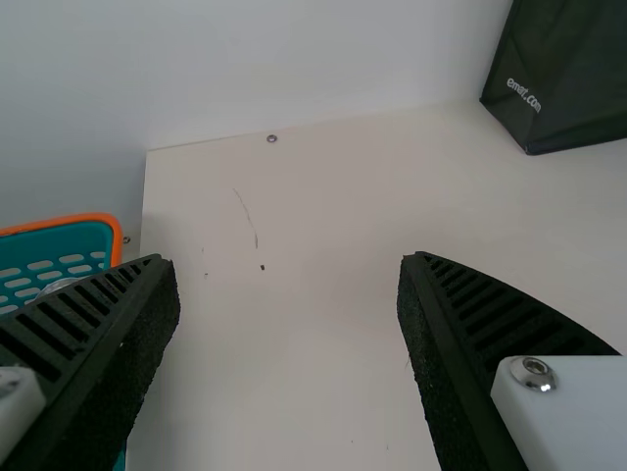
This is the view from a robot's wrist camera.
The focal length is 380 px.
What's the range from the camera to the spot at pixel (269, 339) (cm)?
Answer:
It's roughly 34.8 cm from the lens.
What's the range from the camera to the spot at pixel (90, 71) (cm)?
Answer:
It's roughly 42.8 cm from the lens.
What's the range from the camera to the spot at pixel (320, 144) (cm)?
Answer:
It's roughly 51.4 cm from the lens.
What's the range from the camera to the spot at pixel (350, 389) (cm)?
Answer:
It's roughly 31.9 cm from the lens.
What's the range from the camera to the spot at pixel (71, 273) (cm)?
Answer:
It's roughly 43.3 cm from the lens.
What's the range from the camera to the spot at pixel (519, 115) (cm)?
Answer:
It's roughly 49.2 cm from the lens.
